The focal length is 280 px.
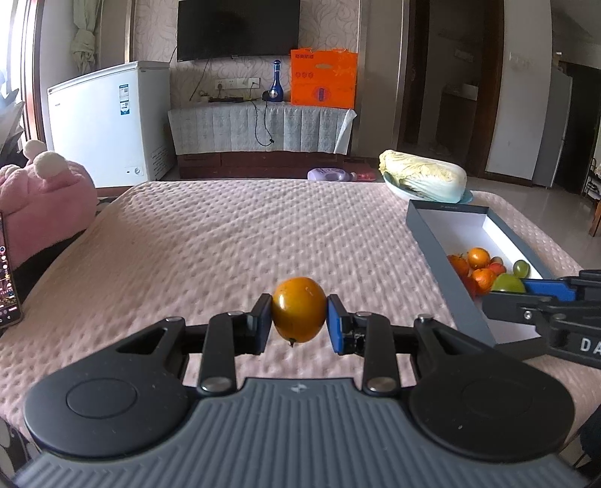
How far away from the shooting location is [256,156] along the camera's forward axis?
5.876 ft

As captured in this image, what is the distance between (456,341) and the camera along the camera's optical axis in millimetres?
79

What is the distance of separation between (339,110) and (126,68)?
137.1cm

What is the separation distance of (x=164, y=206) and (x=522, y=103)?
312.1cm

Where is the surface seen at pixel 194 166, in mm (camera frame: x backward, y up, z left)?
(-1826, 486, 733)

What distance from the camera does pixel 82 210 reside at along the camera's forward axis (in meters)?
0.35

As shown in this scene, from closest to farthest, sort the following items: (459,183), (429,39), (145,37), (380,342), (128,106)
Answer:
(380,342)
(459,183)
(128,106)
(145,37)
(429,39)

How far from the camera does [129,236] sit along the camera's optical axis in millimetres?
379

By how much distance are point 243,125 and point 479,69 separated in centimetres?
331.9

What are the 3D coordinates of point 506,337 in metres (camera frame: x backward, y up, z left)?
(-0.237, -0.115, -0.234)

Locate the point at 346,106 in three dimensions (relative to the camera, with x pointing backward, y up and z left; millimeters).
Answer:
(-1646, 826, -298)

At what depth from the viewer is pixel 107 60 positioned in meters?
1.60

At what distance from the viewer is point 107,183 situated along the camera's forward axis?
158.6 cm

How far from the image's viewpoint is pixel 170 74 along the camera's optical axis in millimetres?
1729

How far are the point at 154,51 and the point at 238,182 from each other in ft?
6.68

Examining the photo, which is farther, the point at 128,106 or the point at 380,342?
the point at 128,106

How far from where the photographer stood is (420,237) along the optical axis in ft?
1.27

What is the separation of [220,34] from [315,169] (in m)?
1.27

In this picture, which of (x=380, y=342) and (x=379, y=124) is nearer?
(x=380, y=342)

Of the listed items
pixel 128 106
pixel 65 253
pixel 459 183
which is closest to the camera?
pixel 65 253

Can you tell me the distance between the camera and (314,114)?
65.00 inches

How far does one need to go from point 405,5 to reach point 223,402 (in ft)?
8.24

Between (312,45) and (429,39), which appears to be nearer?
(312,45)
